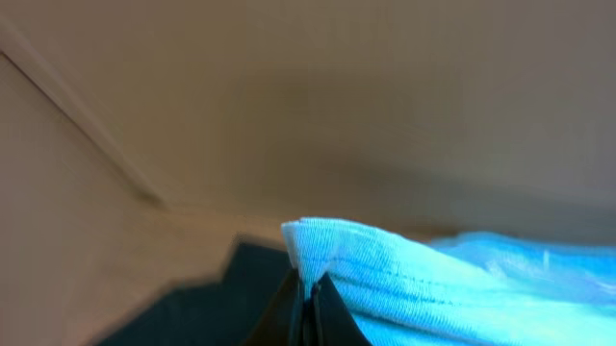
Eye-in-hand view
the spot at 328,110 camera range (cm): 30.9
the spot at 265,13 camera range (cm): 22.7
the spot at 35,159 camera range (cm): 42.4
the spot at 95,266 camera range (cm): 53.5
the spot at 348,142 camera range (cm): 35.2
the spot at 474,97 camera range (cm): 26.1
